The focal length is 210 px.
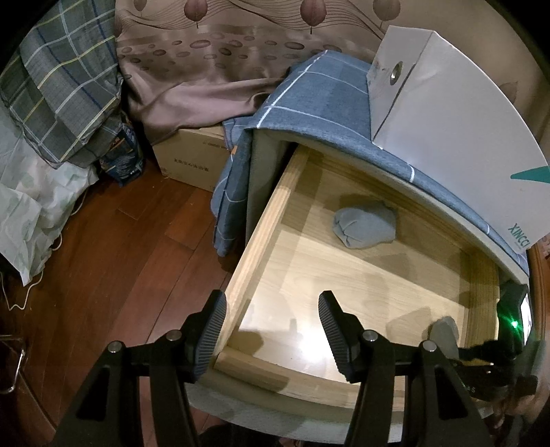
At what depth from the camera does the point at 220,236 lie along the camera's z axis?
0.397 meters

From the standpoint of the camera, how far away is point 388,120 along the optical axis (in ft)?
0.421

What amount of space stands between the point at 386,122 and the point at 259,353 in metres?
0.251

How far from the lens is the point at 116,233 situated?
55.0cm

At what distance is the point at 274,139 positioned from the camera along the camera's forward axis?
0.169 meters

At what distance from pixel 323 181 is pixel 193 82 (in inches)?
19.57

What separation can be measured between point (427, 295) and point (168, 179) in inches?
30.96

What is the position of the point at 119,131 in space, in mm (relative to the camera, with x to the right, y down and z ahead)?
(-454, -314, 449)

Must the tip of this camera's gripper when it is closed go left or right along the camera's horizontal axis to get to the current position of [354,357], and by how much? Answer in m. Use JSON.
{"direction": "right", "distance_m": 0.032}

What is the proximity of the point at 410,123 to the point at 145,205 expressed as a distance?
0.716 metres

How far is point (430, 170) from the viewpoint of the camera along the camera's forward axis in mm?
144

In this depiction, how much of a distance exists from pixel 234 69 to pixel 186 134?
221mm

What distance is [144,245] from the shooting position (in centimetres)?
55.1

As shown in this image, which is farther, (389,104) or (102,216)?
(102,216)

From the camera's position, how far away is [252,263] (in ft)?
0.548

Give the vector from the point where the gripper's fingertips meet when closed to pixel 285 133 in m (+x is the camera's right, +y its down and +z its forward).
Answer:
(0.011, -0.114, 0.018)

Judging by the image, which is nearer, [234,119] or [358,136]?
[358,136]

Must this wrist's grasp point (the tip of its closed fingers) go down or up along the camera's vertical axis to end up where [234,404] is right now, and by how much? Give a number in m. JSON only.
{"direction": "down", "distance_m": 0.062}

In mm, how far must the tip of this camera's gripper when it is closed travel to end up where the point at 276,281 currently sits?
110

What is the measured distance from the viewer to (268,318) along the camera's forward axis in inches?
8.74

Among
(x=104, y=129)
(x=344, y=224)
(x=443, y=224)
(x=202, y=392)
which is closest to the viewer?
(x=202, y=392)

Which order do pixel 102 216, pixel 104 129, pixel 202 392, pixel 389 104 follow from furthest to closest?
pixel 102 216 > pixel 104 129 > pixel 389 104 > pixel 202 392

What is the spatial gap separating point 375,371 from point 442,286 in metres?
0.336

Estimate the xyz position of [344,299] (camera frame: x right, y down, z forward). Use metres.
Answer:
(0.090, 0.077, 0.242)

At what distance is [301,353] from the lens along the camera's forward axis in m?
0.210

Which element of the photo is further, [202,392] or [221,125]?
[221,125]

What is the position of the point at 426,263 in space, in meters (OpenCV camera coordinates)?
(0.254, 0.044, 0.280)
